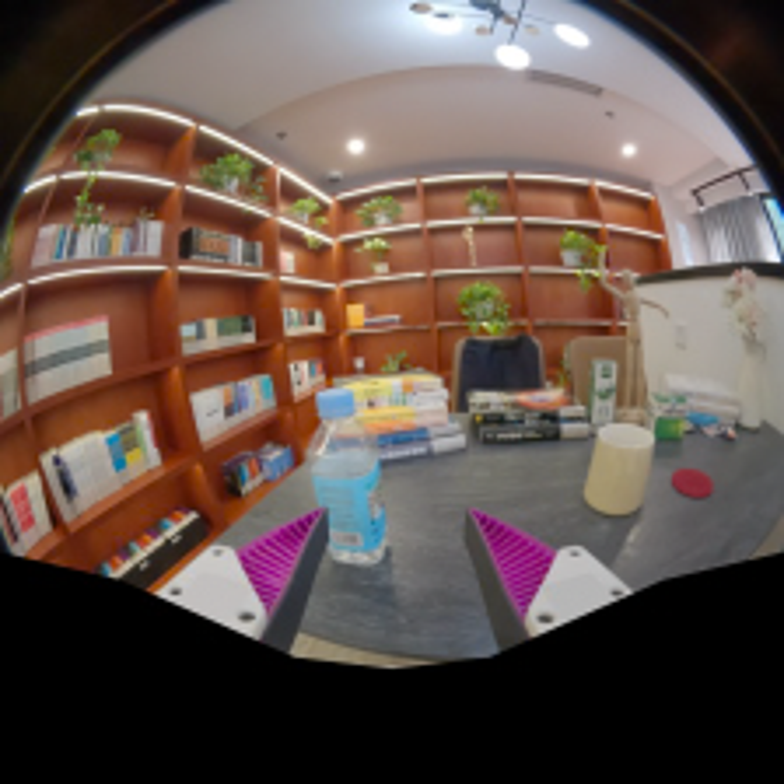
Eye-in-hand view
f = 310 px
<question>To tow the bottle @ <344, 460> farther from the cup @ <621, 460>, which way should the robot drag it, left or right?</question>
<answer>left</answer>
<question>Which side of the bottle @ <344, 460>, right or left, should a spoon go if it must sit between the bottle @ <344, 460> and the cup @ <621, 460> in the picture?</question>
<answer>right</answer>
